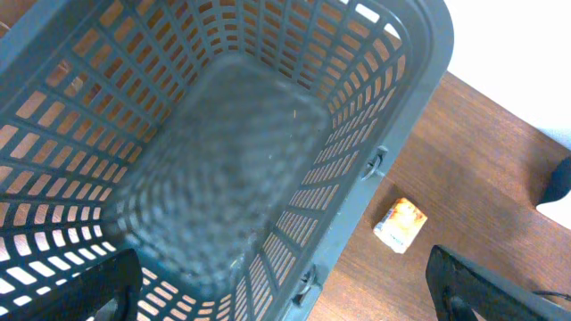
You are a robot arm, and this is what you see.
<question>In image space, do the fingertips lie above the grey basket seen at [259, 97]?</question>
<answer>no</answer>
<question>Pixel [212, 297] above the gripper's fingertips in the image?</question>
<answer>no</answer>
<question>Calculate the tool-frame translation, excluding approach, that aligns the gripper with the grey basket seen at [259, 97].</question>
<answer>left by 47 millimeters, then down by 47 millimeters</answer>
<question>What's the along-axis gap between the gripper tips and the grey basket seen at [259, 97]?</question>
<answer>approx. 418 millimeters</answer>
